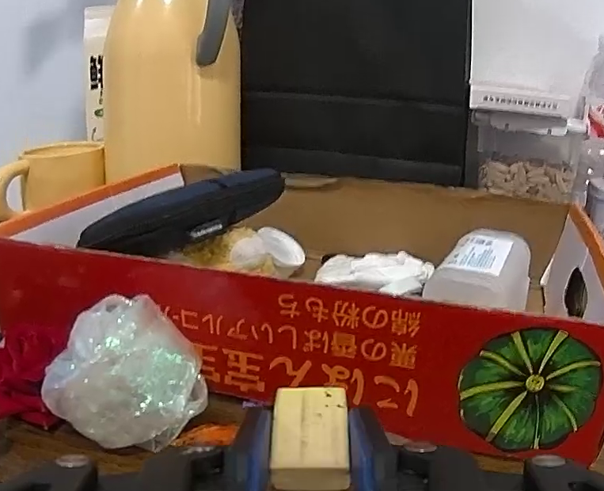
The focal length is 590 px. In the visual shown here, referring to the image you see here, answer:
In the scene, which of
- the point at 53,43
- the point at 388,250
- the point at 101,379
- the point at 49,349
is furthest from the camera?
the point at 53,43

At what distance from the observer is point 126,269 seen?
264mm

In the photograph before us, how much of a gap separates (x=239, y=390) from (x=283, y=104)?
1.436ft

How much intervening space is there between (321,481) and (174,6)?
49.1cm

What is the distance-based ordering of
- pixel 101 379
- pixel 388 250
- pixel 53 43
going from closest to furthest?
pixel 101 379
pixel 388 250
pixel 53 43

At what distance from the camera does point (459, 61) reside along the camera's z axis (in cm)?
56.3

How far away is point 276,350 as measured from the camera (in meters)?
0.252

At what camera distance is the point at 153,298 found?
265 mm

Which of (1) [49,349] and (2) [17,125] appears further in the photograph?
(2) [17,125]

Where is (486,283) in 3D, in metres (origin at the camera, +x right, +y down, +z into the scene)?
(0.084, 0.017, 0.261)

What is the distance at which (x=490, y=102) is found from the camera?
1.721ft

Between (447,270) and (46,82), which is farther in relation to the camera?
(46,82)

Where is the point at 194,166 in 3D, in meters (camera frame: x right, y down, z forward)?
(-0.092, -0.068, 0.496)

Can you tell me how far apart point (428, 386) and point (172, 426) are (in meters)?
0.106

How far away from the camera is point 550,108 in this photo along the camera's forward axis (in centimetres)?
51.1

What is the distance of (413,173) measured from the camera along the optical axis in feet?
2.002

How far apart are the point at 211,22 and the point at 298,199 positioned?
0.583 feet

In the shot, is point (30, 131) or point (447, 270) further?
point (30, 131)

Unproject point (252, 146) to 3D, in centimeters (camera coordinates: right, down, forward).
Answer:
(-5.6, -11.3, 66.6)

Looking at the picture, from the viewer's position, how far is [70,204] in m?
0.366

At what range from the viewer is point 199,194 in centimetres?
31.8

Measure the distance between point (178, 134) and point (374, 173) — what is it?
0.702 feet
